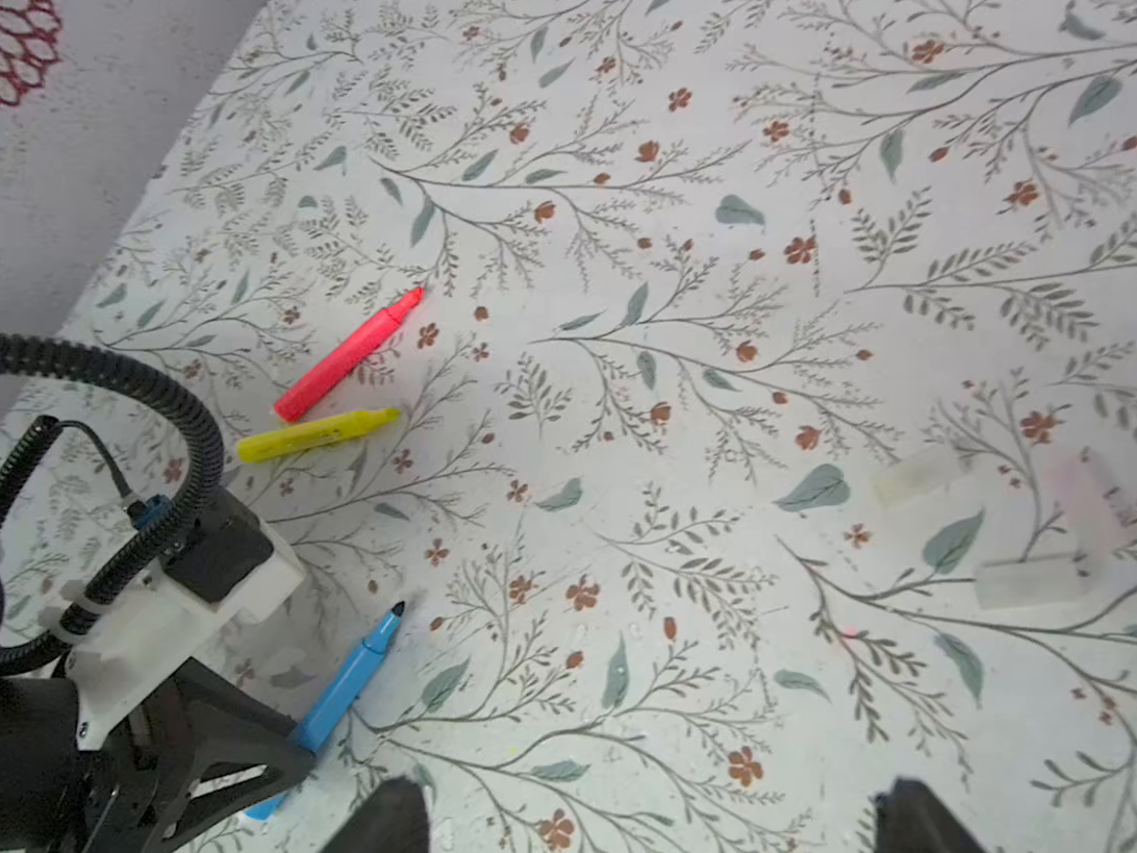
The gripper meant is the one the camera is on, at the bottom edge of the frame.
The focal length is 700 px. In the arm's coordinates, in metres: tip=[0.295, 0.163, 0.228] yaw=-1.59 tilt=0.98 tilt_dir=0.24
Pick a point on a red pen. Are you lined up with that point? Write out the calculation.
Red pen: pixel (348, 355)
Going straight down, the gripper lands at: (838, 802)
Gap right in the image ≈ -0.276 m
Gap up in the image ≈ 0.240 m
Image right, in the arm's axes = (cos(yaw), sin(yaw)) = (cos(-1.59), sin(-1.59)) = (-0.019, -1.000)
Image up, in the arm's axes = (-sin(yaw), cos(yaw)) = (1.000, -0.019)
Move = gap right × image right + gap up × image up = -0.276 × (-0.019, -1.000) + 0.240 × (1.000, -0.019) = (0.245, 0.271) m
New position = tip + move = (0.295, 0.163) + (0.245, 0.271) = (0.540, 0.434) m
Length of the move = √(0.245² + 0.271²) = 0.365 m
Lined up (within 0.02 m)? 0.365 ≥ 0.02, so no
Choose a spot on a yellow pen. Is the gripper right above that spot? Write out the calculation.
Yellow pen: pixel (314, 435)
Going straight down, the gripper lands at: (838, 802)
Gap right in the image ≈ -0.292 m
Gap up in the image ≈ 0.190 m
Image right, in the arm's axes = (cos(yaw), sin(yaw)) = (cos(-1.59), sin(-1.59)) = (-0.019, -1.000)
Image up, in the arm's axes = (-sin(yaw), cos(yaw)) = (1.000, -0.019)
Move = gap right × image right + gap up × image up = -0.292 × (-0.019, -1.000) + 0.190 × (1.000, -0.019) = (0.196, 0.288) m
New position = tip + move = (0.295, 0.163) + (0.196, 0.288) = (0.491, 0.451) m
Length of the move = √(0.196² + 0.288²) = 0.348 m
Lined up (within 0.02 m)? 0.348 ≥ 0.02, so no
